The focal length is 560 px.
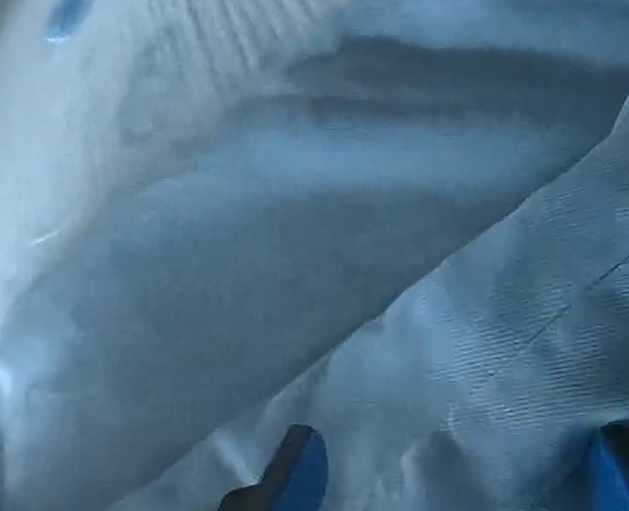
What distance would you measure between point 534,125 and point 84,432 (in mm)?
257

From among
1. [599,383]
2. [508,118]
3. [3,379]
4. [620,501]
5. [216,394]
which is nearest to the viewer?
[620,501]

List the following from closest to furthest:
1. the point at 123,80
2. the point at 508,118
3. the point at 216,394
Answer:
the point at 508,118
the point at 216,394
the point at 123,80

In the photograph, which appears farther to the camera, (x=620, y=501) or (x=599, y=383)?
(x=599, y=383)

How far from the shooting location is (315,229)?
0.183 metres

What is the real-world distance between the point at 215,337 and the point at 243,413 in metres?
0.032

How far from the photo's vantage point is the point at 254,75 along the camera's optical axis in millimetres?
218

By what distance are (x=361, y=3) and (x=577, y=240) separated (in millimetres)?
125

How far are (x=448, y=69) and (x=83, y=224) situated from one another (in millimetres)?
215

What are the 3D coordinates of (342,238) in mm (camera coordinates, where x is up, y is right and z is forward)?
(5, 9, 176)

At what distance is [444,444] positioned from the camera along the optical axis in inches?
4.95

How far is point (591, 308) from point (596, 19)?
0.086 meters

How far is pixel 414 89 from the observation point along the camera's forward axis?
16.1 cm

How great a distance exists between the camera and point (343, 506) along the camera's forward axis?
14.3 centimetres

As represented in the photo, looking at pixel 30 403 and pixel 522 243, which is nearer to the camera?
pixel 522 243

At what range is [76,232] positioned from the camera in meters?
0.295

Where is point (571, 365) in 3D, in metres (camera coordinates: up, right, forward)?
(-0.023, 0.052, 0.105)

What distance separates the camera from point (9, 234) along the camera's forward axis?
37.8 cm

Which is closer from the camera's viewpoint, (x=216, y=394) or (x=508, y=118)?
(x=508, y=118)

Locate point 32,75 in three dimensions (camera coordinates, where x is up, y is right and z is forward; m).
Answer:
(0.146, -0.241, 0.406)

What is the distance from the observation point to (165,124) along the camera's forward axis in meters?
0.252

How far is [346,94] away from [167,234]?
96mm

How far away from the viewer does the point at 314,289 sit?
181 mm
